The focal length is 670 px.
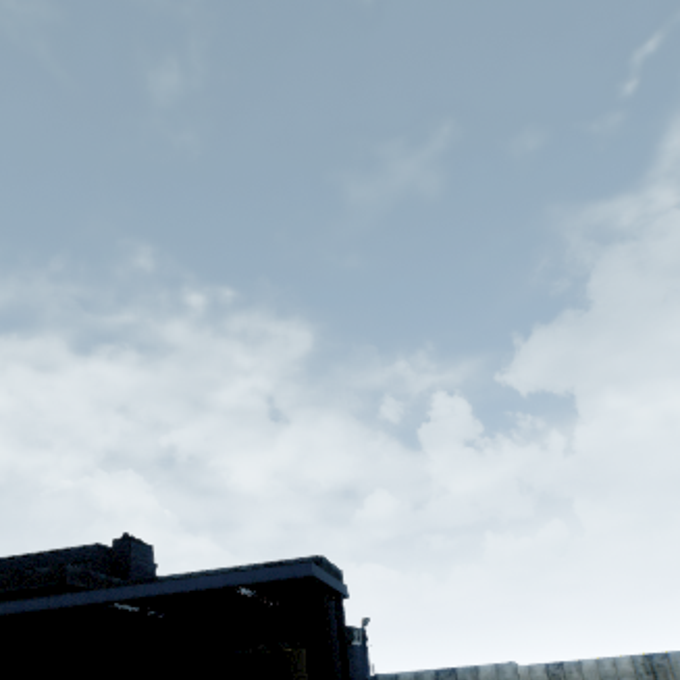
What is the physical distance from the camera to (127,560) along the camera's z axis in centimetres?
2520

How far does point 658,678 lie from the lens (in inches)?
1853

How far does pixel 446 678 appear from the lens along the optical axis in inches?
1522

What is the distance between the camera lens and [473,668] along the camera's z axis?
38.7 meters
